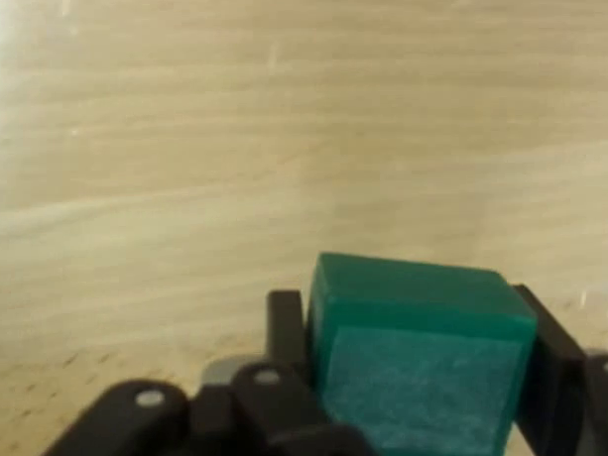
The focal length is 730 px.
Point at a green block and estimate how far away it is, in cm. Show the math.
Position in the image: (425, 395)
Opposite edges: (311, 358), (523, 381)
Span in the image = sqrt((523 - 311)^2 + (381 - 358)^2) = 213 px
True span: about 4.0 cm
Distance = focal length * true span / span in the image = 730 * 4.0 / 213 = 13.7 cm
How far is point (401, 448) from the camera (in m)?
0.14
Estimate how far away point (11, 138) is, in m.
0.21
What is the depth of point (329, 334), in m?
0.14
